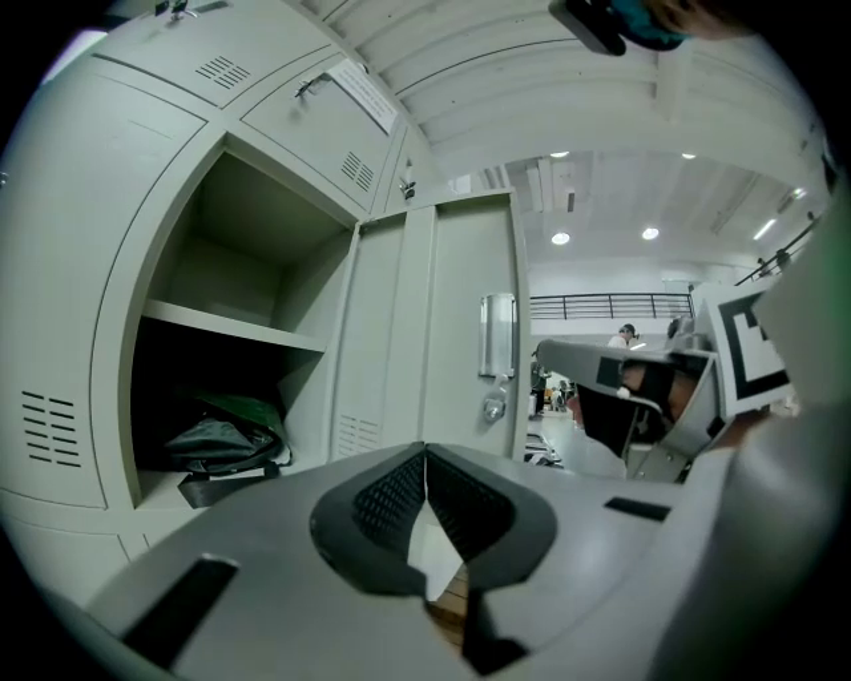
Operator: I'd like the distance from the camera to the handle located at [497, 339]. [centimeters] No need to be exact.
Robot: 20 cm
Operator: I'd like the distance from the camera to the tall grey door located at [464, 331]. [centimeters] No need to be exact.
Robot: 22 cm
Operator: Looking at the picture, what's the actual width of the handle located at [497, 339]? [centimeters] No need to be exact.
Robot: 3 cm
